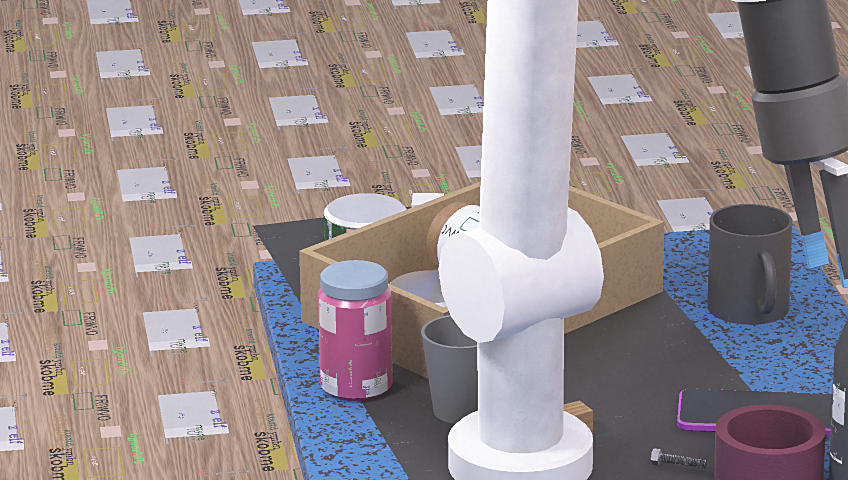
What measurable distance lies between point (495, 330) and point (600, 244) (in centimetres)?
40.5

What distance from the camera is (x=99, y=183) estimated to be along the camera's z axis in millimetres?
5953

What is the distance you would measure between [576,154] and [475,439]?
125.42 inches

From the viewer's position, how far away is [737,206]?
3.22 meters

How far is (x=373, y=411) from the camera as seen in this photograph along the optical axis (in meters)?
3.03

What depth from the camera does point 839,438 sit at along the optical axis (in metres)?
2.83

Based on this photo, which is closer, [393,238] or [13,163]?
[393,238]

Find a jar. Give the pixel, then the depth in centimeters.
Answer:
(355, 330), 301.0 centimeters

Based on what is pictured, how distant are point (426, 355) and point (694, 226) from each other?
2.80m

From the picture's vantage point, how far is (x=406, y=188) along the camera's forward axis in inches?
232.94

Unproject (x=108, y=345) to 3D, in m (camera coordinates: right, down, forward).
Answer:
(-0.510, 0.170, 5.331)

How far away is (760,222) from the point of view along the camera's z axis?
322.6 centimetres

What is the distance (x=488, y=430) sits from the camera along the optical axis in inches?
113.28

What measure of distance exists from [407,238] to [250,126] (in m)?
2.96

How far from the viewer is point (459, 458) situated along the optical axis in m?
2.88

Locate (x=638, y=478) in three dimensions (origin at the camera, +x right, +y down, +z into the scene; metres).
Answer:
(0.189, 0.210, 2.901)

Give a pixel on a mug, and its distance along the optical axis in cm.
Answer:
(749,264), 316.3 cm

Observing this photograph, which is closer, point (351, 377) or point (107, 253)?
point (351, 377)

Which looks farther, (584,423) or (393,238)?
(393,238)
